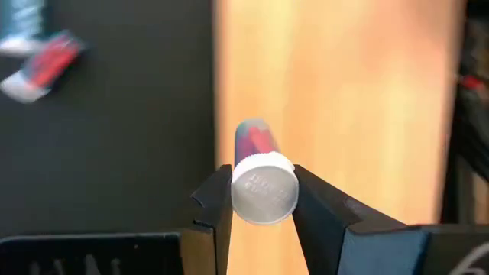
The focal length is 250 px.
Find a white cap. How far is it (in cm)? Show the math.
Pixel: (265, 182)
Endpoints: (265, 153), (265, 224)
Apparent span = 224 - 153 = 71 px
Physical span ≈ 2.6 cm
Distance from the camera = focal length * physical span / apparent span = 250 * 2.6 / 71 = 9.2 cm
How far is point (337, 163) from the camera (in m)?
0.221
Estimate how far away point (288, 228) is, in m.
0.229
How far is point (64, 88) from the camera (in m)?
0.243
